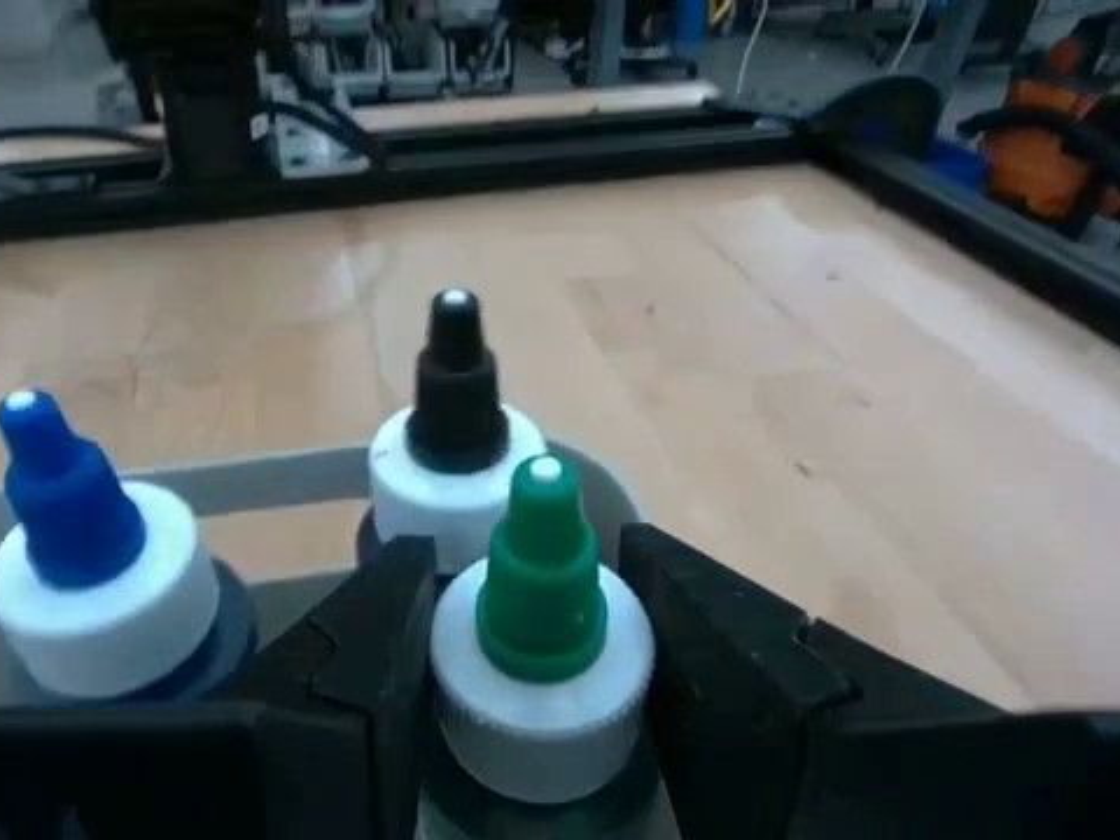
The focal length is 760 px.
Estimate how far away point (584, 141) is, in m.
0.464
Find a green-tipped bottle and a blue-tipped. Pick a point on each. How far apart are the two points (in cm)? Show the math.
Green-tipped bottle: pixel (542, 607), depth: about 7.9 cm
Blue-tipped: pixel (75, 512), depth: about 9.2 cm
Offset in the image plane: about 5.6 cm
Depth offset = 9.2 - 7.9 = 1.3 cm
Distance = sqrt(offset in the image plane^2 + depth offset^2) = sqrt(5.6^2 + 1.3^2) = 5.7 cm
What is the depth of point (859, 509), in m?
0.242
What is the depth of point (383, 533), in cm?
11.7
